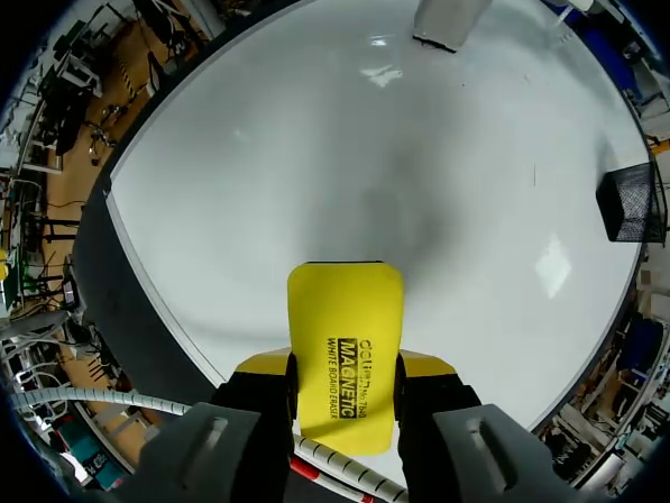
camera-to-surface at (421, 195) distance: 15.8 centimetres
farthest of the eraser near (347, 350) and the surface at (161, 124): the surface at (161, 124)
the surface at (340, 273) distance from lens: 9.2 centimetres
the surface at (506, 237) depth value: 15.4 centimetres
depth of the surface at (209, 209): 17.0 centimetres
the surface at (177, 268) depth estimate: 17.4 centimetres
